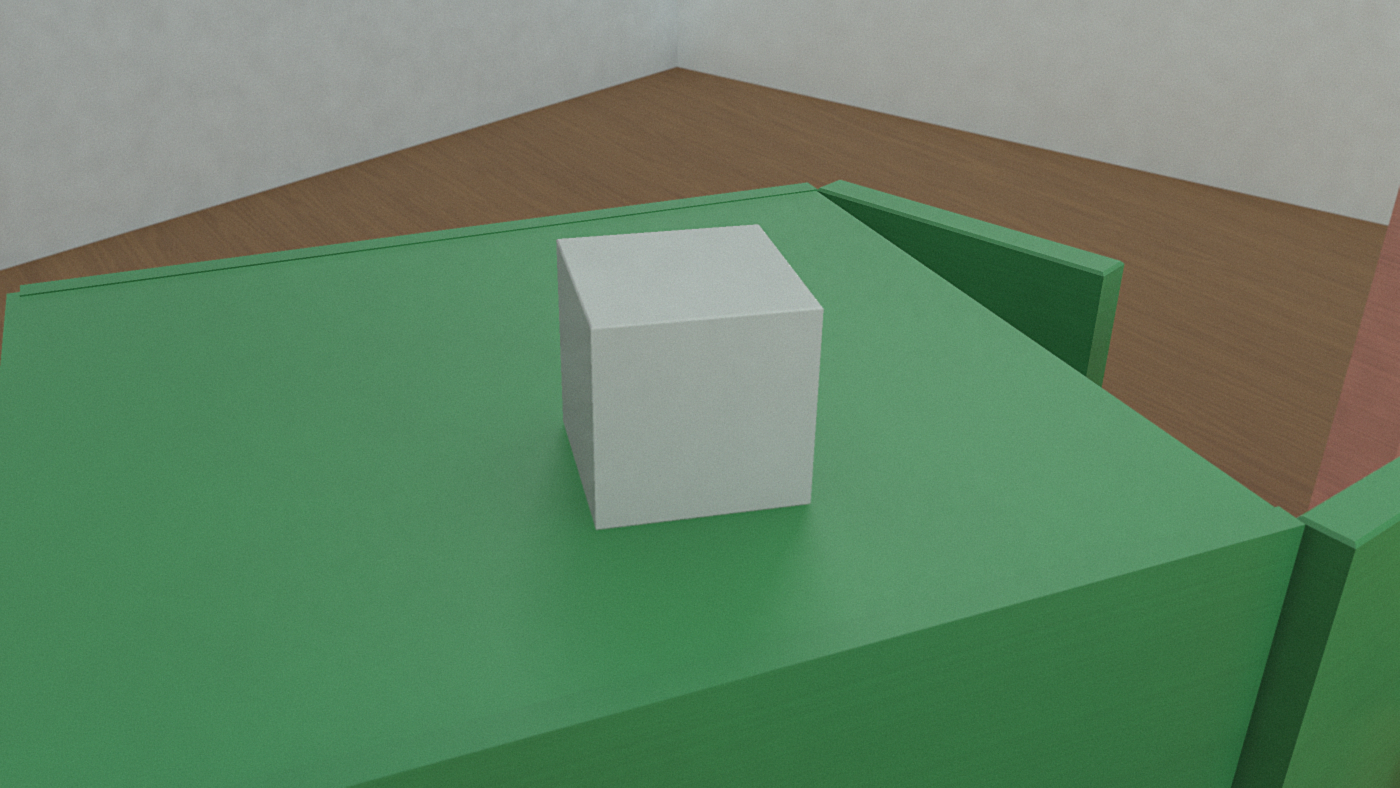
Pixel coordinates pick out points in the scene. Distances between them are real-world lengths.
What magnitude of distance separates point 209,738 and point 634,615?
0.078 meters

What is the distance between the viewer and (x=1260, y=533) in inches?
10.96

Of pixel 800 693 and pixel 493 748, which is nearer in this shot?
pixel 493 748

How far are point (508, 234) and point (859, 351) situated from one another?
132 millimetres

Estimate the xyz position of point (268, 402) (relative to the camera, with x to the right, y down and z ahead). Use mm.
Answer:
(-106, 2, 322)

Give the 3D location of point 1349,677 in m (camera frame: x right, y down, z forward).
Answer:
(0.152, 0.066, 0.308)

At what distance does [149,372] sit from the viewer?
1.100ft

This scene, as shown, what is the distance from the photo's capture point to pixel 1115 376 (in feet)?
7.644

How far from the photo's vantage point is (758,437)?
275mm

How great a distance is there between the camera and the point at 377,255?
1.331 feet

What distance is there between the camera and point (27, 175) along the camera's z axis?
2646 millimetres

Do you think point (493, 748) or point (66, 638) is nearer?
point (493, 748)

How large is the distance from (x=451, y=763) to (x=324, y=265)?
219 mm

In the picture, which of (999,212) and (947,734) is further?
(999,212)

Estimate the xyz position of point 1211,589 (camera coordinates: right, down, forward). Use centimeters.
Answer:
(10.9, 4.2, 27.9)

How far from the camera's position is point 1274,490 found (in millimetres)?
2005

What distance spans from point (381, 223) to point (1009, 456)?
2.761 meters

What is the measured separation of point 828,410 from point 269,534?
0.134 metres

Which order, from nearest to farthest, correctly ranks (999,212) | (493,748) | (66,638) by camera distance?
(493,748) → (66,638) → (999,212)

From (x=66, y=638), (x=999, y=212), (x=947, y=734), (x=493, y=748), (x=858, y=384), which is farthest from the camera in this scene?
(x=999, y=212)

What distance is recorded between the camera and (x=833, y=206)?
1.477 ft

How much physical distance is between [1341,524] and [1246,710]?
5.2 centimetres

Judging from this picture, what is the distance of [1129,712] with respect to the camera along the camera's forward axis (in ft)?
0.942
